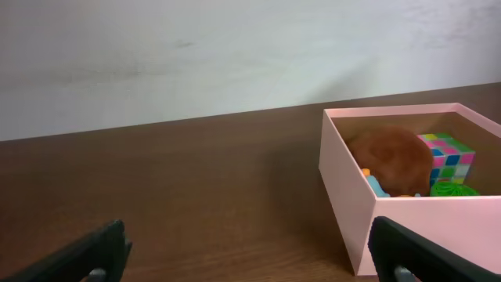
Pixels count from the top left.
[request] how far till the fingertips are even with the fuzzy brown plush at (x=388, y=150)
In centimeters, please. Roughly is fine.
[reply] 22 cm forward.
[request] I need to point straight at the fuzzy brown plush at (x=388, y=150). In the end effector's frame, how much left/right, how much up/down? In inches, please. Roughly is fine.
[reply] To center the fuzzy brown plush at (x=388, y=150) on the tool axis, the gripper moves 7 in to the right and 3 in down.
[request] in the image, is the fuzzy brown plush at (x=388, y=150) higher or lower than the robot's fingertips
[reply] In the image, the fuzzy brown plush at (x=388, y=150) appears higher than the robot's fingertips.
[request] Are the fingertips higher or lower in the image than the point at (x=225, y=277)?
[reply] In the image, the fingertips appear higher than the point at (x=225, y=277).
